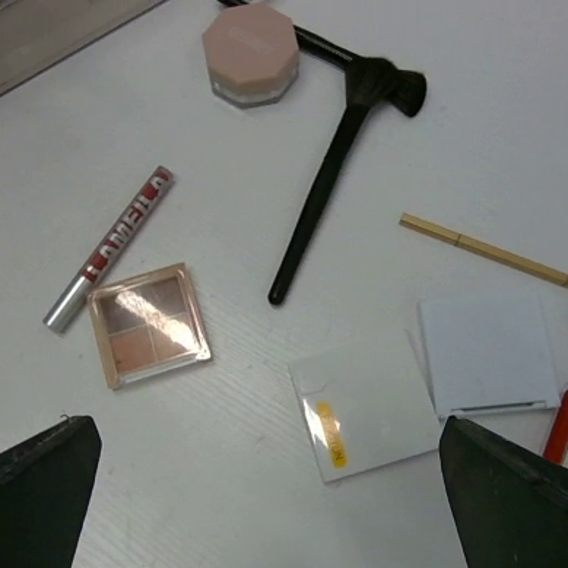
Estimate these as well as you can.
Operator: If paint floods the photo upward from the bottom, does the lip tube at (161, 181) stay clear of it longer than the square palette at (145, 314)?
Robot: yes
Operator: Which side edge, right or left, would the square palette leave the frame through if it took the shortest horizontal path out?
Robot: left
